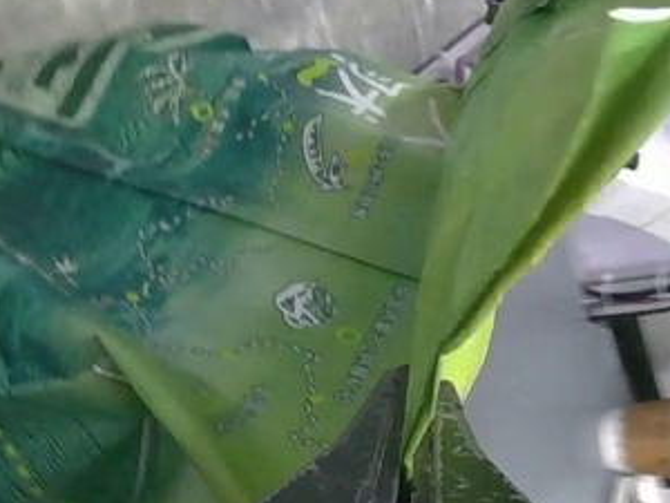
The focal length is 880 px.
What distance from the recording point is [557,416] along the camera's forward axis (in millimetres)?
746

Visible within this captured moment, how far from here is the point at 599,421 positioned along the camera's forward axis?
0.835 metres

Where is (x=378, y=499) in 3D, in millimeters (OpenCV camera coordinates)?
(5, 25, 89)

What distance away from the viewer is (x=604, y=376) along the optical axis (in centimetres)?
86.7

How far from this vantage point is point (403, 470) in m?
0.099

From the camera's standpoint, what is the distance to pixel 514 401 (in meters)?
0.673

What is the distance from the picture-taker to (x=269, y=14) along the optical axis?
1.592 feet

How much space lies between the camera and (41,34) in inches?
14.22

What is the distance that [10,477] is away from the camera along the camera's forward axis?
7.77 inches

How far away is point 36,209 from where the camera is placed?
0.241 meters
